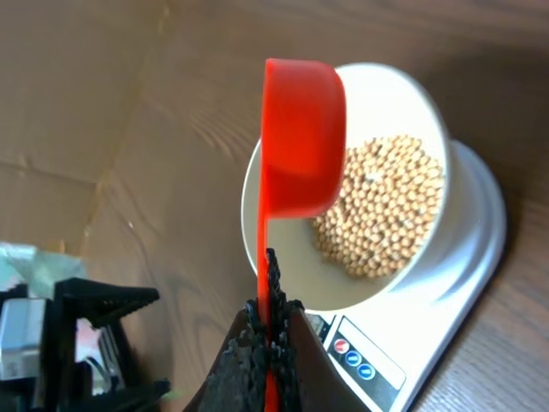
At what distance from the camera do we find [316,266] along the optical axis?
0.307 metres

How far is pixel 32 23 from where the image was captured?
2.369 feet

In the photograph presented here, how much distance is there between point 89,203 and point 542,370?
3.174 feet

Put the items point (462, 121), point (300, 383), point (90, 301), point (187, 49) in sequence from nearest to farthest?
point (300, 383)
point (462, 121)
point (90, 301)
point (187, 49)

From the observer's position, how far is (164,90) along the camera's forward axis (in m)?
0.764

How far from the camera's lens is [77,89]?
81.4 cm

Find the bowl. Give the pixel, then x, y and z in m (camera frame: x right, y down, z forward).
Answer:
(435, 229), at (0.080, 0.012, 0.189)

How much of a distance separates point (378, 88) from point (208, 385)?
0.762 feet

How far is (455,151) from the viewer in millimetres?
258

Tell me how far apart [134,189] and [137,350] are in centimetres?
32.8

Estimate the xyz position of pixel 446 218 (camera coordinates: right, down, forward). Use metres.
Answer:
(0.093, 0.006, 0.204)

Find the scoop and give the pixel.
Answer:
(300, 136)

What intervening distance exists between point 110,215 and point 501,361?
81.1 centimetres

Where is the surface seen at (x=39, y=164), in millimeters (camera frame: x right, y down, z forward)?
(-550, -98, 841)

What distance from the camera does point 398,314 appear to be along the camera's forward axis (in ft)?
0.905

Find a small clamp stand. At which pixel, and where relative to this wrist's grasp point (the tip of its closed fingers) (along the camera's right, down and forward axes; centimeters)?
[69,326], offset (-17.3, 7.0, 21.6)

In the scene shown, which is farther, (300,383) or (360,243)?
(360,243)

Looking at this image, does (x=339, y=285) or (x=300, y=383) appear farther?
(x=339, y=285)

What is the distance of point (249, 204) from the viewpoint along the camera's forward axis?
310 millimetres

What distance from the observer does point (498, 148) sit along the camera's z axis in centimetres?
27.2
